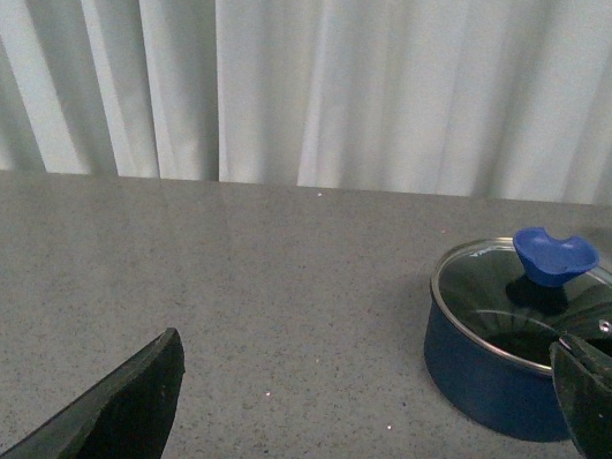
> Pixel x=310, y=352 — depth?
427 millimetres
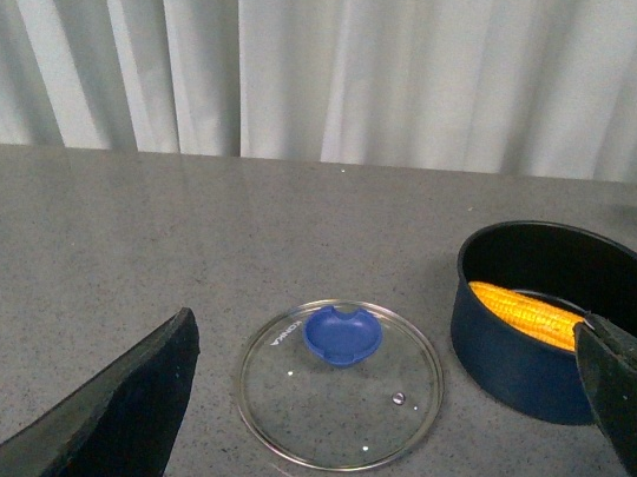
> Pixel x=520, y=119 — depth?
689 millimetres
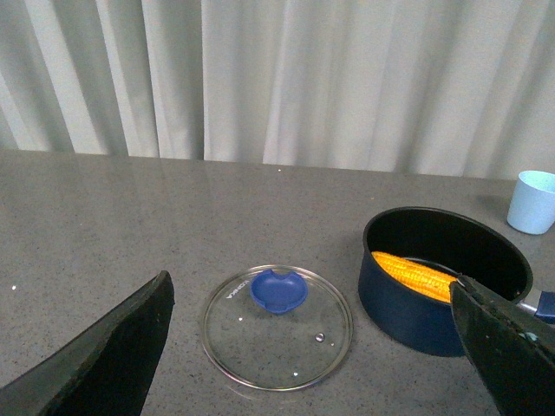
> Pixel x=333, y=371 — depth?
339 millimetres
